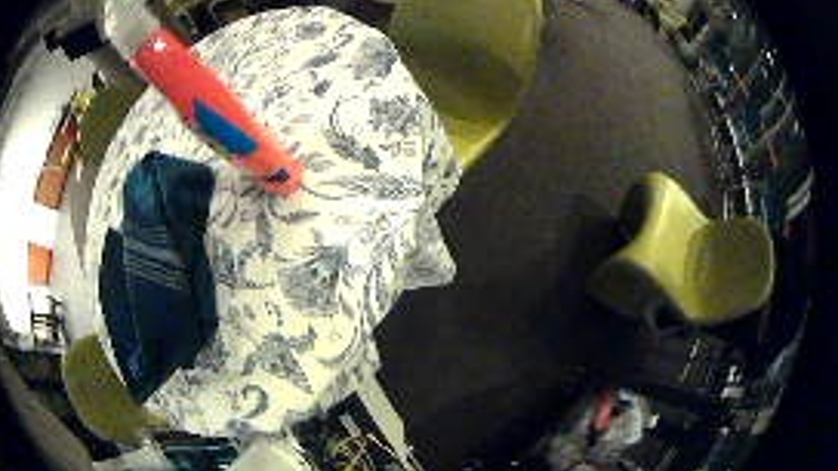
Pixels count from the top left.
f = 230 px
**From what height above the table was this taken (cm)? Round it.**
It's 25 cm up.

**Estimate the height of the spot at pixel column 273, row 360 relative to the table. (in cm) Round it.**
Its height is 0 cm.

